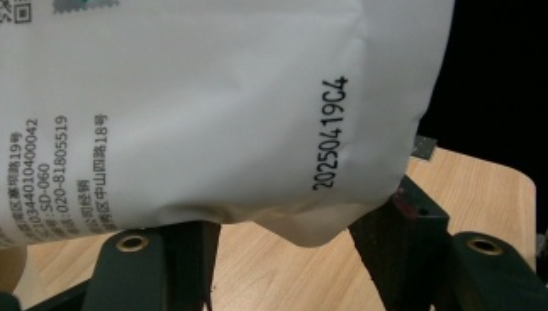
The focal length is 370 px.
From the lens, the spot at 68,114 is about 7 centimeters away.
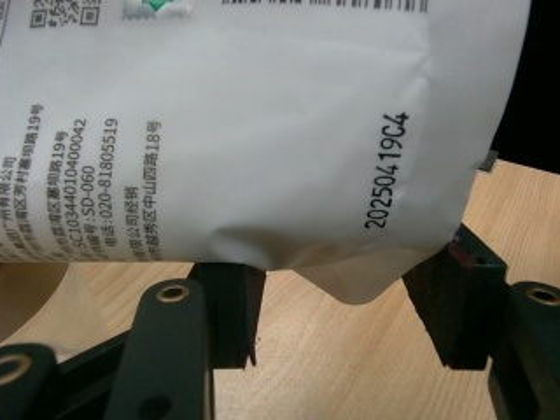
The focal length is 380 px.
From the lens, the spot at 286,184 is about 6 centimeters away.
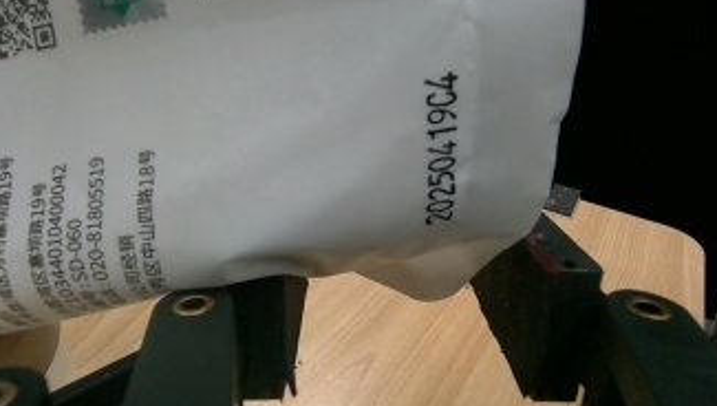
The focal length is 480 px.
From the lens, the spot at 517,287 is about 8 centimeters away.
